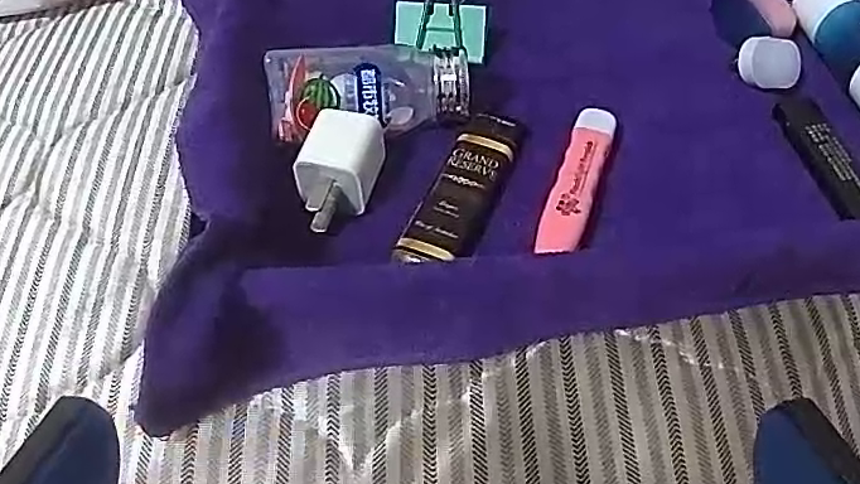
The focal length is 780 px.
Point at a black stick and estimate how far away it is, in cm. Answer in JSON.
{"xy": [827, 158], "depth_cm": 29.2}
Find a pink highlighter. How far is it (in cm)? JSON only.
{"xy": [574, 178], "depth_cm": 28.8}
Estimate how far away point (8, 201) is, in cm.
31.5
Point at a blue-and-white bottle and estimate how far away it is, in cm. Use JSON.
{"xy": [851, 40], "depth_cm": 31.6}
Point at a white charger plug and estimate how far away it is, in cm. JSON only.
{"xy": [337, 168], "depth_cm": 27.7}
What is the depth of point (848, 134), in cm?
31.5
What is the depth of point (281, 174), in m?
0.302
